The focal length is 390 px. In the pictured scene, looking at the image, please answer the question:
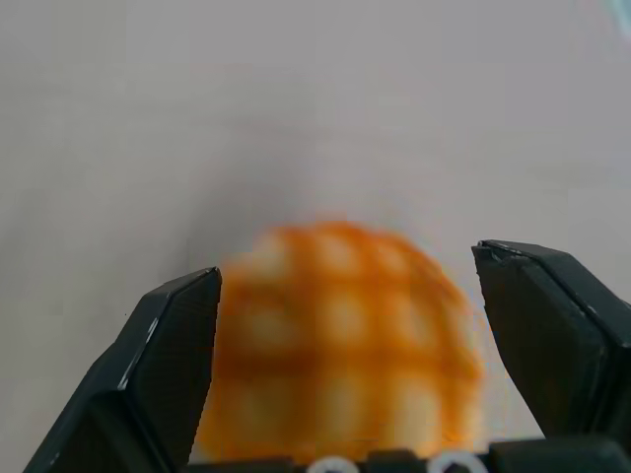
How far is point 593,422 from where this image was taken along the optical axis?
0.199 feet

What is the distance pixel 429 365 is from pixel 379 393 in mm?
14

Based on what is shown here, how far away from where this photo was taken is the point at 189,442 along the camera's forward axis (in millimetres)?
77

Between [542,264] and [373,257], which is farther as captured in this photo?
[373,257]

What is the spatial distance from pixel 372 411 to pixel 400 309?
2.6cm

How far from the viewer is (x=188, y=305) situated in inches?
3.20

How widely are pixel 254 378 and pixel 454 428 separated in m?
0.049

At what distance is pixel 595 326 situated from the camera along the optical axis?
6.0 centimetres

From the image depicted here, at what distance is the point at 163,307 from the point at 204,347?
1.8cm

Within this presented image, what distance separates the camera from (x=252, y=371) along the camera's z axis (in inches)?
3.67

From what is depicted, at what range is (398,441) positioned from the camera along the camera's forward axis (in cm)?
8.7

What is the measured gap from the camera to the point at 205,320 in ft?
0.287

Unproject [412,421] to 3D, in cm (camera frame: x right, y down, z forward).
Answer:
(2.3, 4.3, 8.9)

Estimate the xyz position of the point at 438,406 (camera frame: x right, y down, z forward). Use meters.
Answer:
(0.030, 0.040, 0.091)

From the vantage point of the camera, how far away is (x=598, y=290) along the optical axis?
0.065 meters

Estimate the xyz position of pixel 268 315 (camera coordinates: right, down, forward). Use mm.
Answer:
(-11, 21, 100)

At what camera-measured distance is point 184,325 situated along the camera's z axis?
0.078m

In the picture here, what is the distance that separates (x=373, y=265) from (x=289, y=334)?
2.9 centimetres

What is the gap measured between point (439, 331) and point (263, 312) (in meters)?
0.045

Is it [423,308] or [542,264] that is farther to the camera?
[423,308]
